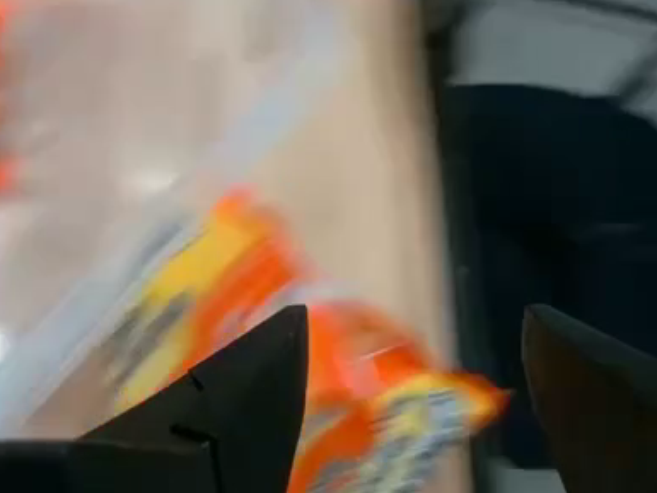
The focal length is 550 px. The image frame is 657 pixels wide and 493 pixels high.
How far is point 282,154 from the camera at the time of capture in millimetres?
349

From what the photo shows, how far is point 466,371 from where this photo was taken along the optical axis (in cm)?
34.5

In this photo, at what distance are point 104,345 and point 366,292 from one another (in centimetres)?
14.7

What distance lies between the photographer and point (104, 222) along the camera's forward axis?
0.30 meters

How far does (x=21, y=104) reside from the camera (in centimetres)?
30.5

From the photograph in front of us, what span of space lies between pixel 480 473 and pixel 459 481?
0.01 m

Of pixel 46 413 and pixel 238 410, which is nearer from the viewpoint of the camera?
pixel 238 410

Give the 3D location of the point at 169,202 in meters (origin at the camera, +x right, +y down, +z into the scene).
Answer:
(-0.088, -0.025, 0.315)

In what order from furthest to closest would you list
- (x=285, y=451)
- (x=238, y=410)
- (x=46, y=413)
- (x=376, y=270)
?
(x=376, y=270) → (x=46, y=413) → (x=285, y=451) → (x=238, y=410)

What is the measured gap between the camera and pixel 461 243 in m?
0.38

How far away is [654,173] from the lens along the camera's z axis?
19.85 inches

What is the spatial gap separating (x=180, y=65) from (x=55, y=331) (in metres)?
0.17

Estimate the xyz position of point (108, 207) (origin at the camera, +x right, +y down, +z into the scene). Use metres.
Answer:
(-0.117, -0.021, 0.303)

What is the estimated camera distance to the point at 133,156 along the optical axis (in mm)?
316

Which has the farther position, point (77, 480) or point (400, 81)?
point (400, 81)

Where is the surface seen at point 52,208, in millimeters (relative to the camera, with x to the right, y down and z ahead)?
(-142, -19, 293)

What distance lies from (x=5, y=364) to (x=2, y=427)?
28 millimetres

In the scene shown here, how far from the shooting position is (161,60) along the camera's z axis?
0.34 m

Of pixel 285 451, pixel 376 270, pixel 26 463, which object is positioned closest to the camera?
pixel 26 463

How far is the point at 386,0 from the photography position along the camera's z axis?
41.4 centimetres

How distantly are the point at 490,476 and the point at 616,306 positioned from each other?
0.21 meters

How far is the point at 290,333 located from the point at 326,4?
35.5cm

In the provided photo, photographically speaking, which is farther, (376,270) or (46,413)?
(376,270)
